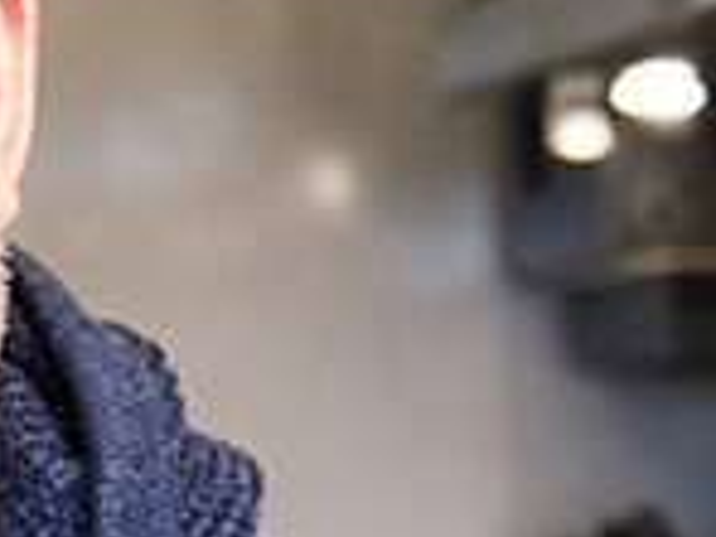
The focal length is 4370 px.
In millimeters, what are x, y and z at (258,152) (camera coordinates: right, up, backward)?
(-75, 87, -3297)

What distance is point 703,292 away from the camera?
320cm

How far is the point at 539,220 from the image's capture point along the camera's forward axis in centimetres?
330

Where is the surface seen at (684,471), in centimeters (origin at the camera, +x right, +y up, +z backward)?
(25, -16, -343)

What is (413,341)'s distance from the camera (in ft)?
11.0

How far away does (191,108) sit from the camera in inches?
129

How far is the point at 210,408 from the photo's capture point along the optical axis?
330 centimetres

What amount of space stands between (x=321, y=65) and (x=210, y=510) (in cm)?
201

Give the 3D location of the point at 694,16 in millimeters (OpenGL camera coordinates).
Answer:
(186, 140, -2491)

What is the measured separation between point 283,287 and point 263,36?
0.19 meters

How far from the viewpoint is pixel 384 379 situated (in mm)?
3336

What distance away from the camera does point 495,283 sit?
11.1 ft

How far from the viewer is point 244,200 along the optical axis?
3287 millimetres

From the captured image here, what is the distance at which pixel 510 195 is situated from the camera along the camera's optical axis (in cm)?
336
